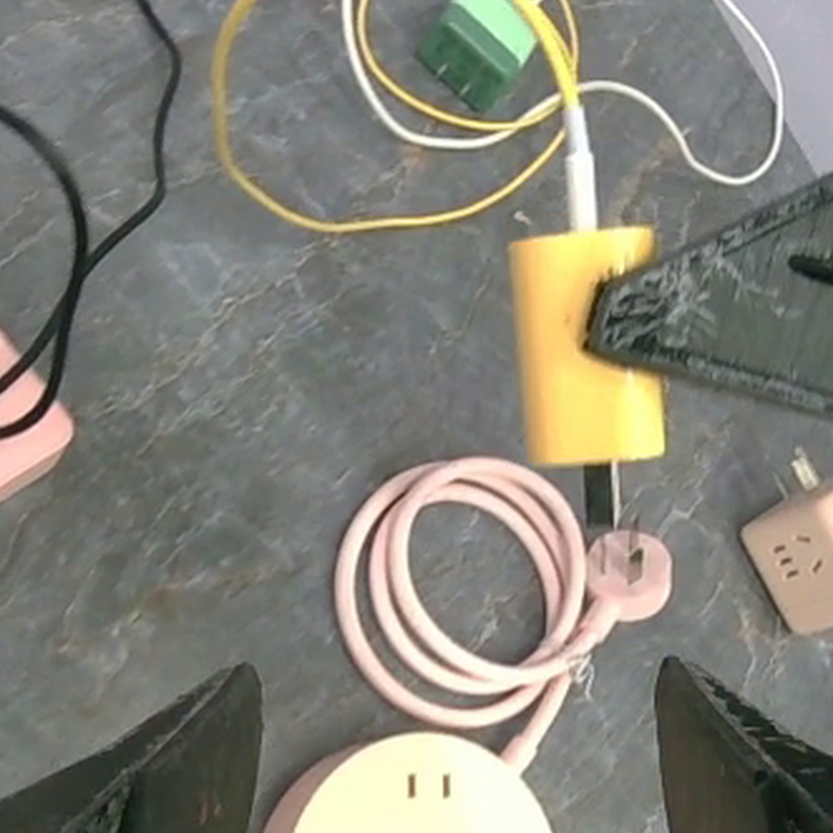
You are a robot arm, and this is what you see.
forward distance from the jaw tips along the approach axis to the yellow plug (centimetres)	6
